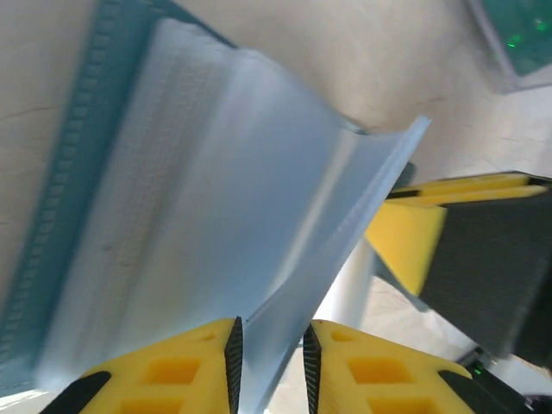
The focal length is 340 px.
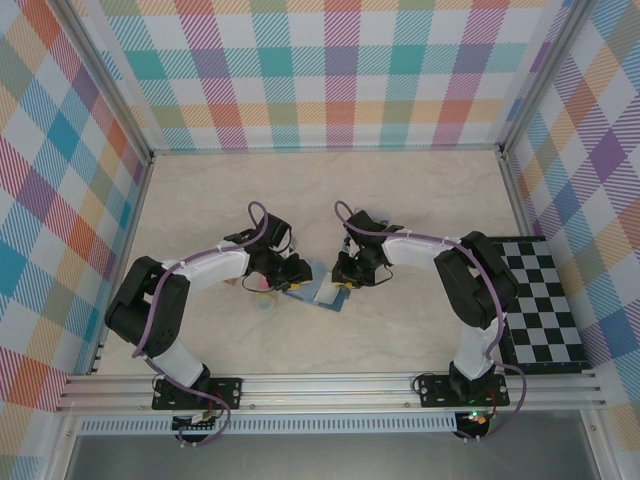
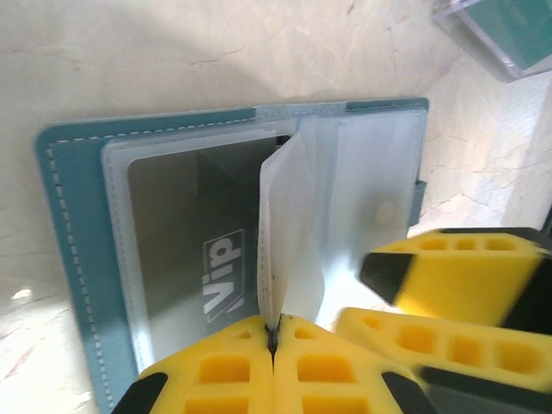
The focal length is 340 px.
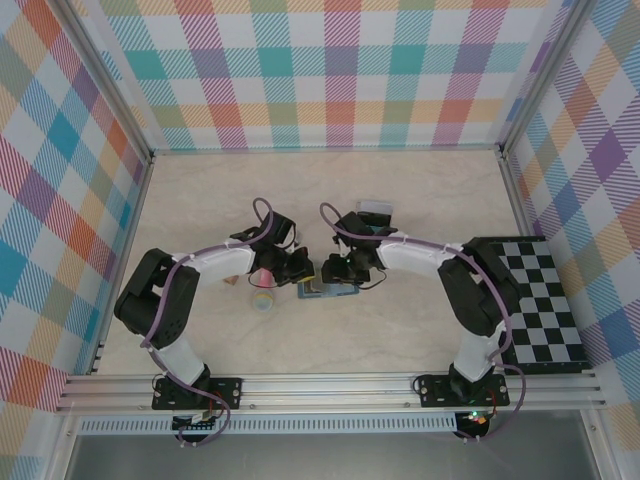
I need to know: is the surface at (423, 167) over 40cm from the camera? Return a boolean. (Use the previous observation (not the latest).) False
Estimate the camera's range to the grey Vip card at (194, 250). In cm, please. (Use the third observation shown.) Around 10.4cm
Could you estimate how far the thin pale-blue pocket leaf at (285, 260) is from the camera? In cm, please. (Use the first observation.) Around 14.1cm
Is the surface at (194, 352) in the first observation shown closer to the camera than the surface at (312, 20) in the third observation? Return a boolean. True
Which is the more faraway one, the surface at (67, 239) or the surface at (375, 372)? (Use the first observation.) The surface at (67, 239)
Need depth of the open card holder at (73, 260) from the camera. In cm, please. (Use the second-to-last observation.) Around 8.7cm
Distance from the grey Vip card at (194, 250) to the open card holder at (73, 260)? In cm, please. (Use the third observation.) Around 3.2cm
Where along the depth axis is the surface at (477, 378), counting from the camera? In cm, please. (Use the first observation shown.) Around 39.8cm
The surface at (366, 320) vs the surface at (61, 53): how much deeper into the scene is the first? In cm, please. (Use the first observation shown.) Around 14.2cm
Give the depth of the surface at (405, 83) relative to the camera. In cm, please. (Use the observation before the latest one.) Around 14.9cm
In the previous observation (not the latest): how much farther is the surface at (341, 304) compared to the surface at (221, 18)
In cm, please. Around 7.6cm
